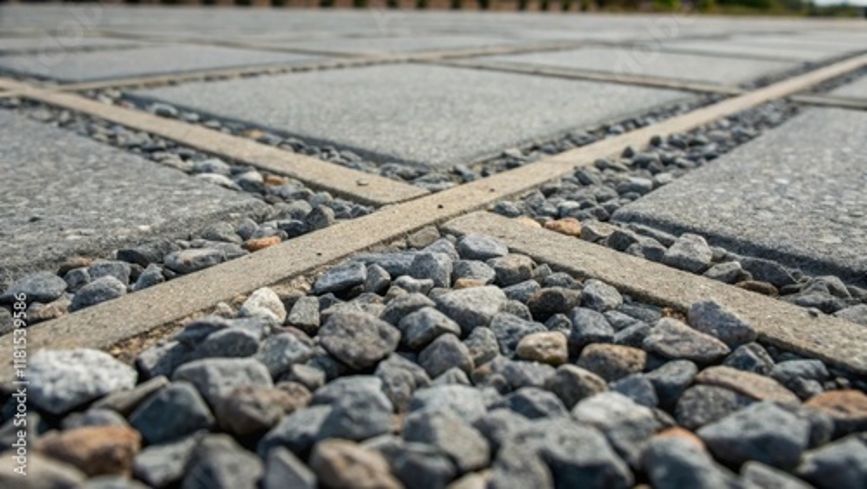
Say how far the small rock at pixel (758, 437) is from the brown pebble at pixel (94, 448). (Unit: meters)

0.241 meters.

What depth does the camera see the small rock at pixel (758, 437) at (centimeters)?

36.6 centimeters.

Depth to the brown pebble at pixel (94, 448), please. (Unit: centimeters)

35.5 centimeters.

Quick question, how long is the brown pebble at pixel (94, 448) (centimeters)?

3.7 centimeters.

